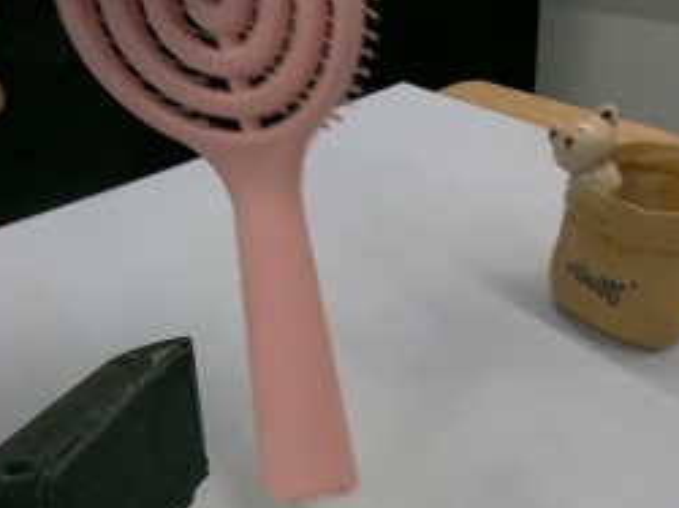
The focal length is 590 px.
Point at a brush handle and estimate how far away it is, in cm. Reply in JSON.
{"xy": [302, 422], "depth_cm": 17.0}
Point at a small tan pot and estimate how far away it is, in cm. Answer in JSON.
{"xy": [645, 234], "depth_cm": 25.1}
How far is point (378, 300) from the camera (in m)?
0.346
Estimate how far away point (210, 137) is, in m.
0.158
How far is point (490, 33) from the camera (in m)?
1.418
